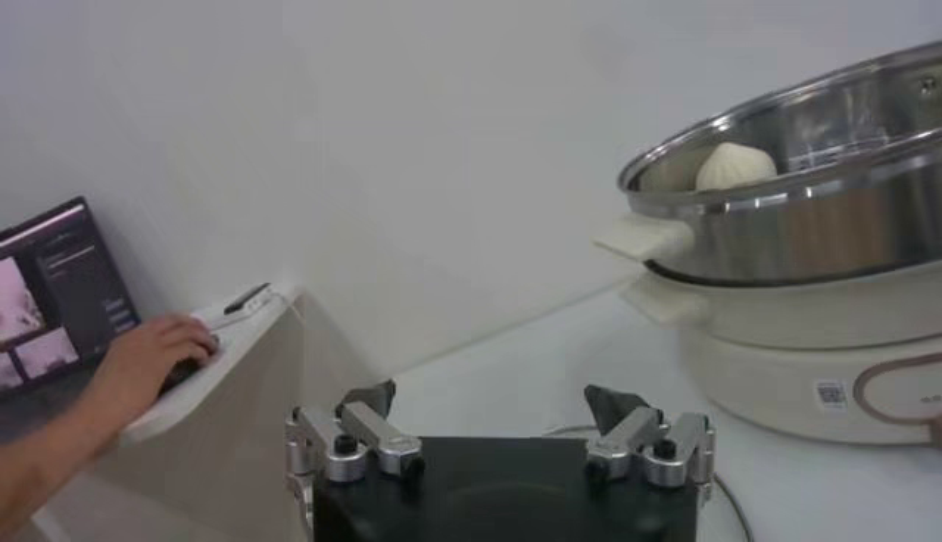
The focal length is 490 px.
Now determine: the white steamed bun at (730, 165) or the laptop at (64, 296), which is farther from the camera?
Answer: laptop
